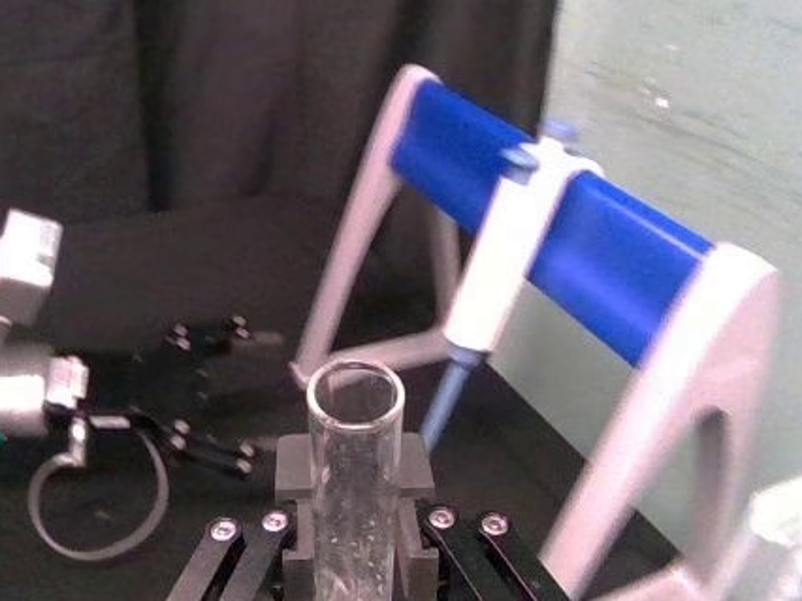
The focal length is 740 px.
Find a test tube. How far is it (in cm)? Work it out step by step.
Pixel: (356, 396)
Edge pixels: (313, 484), (396, 484)
Size in pixels = 396 - 313 = 83 px
Physical size ≈ 1.5 cm
Depth = focal length · physical size / size in pixels = 740 · 1.5 / 83 = 13.4 cm
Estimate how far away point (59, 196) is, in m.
0.828
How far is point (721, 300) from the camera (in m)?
0.313
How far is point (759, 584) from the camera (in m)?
0.327
